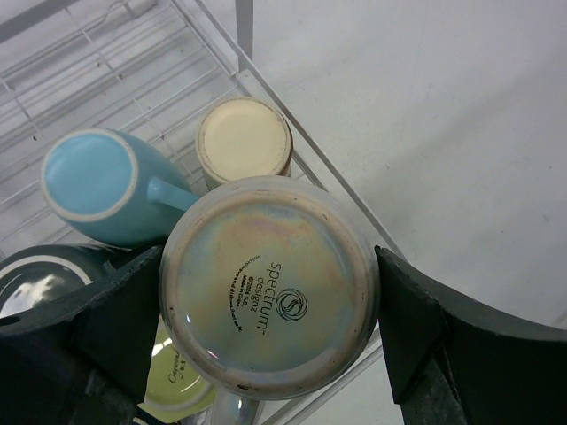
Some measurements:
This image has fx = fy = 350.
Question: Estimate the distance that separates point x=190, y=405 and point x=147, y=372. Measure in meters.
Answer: Roughly 0.080 m.

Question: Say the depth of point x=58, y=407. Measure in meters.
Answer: Roughly 0.073 m.

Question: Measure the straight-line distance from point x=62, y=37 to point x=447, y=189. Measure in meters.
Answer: Roughly 0.444 m.

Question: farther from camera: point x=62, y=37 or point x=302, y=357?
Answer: Point x=62, y=37.

